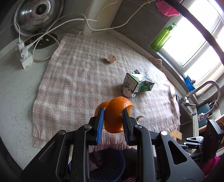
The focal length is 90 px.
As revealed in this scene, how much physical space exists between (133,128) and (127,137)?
0.46 inches

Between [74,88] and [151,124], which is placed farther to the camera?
[151,124]

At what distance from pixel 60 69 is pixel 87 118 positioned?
7.16 inches

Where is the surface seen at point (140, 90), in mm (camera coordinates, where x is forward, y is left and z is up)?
(294, -98, -7)

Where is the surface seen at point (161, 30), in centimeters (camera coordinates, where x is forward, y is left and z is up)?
(40.1, -32.9, 38.8)

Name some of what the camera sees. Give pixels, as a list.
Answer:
- counter (15, 98)

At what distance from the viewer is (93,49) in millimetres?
360

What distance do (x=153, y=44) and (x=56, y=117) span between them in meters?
0.695

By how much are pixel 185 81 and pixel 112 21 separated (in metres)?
0.793

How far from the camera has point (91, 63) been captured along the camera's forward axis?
0.316 metres

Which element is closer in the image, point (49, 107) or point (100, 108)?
point (100, 108)

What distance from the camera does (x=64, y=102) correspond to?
0.645ft

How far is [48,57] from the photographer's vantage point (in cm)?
23.9

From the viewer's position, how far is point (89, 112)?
21.6 cm

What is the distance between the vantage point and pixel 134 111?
267 mm

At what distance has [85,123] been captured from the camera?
0.195 metres

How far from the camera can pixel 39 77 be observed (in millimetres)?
202

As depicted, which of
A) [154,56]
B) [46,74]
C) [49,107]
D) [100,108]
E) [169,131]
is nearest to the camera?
[100,108]
